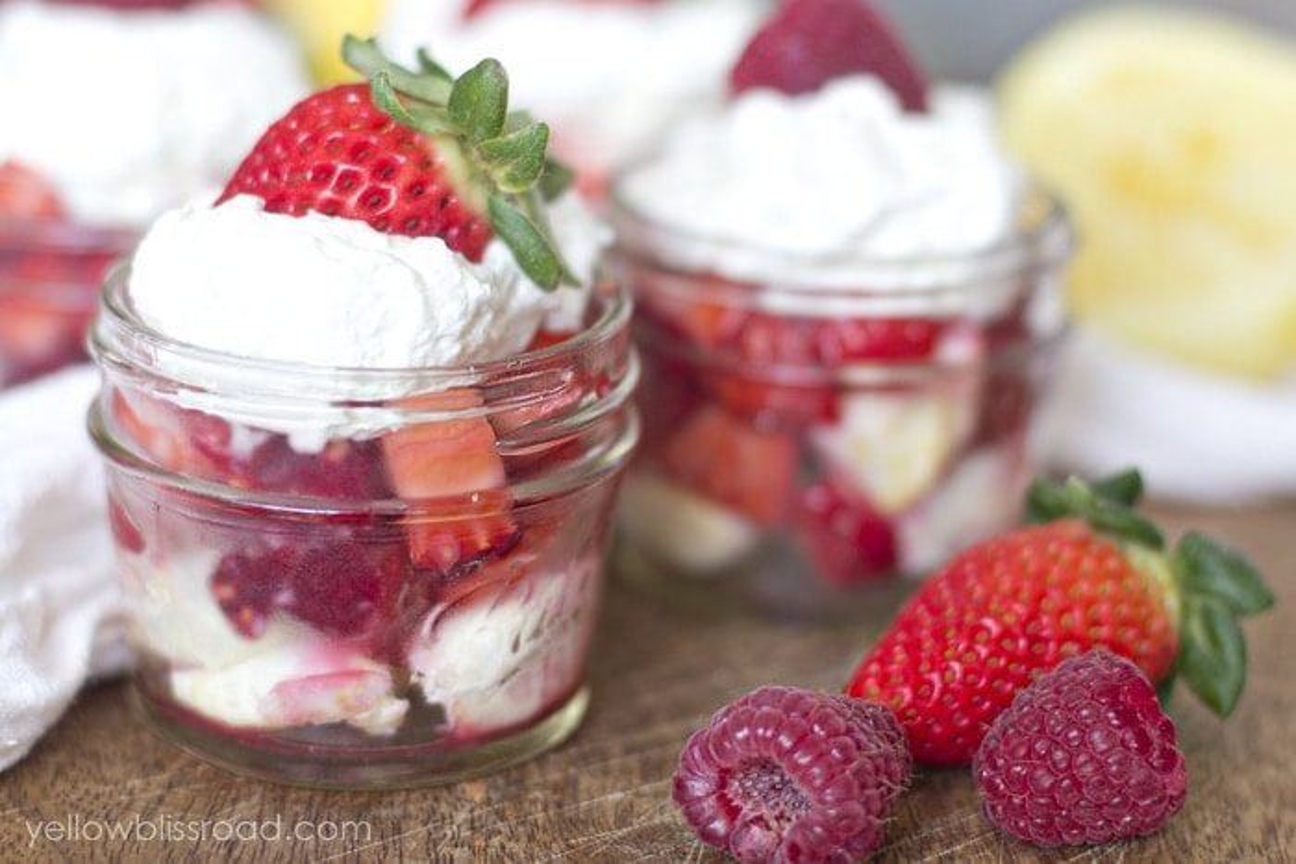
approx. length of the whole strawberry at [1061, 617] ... 2 inches
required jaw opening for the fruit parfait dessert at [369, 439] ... 3 inches
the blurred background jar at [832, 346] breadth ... 3 inches
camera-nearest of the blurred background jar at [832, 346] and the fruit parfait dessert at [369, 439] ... the fruit parfait dessert
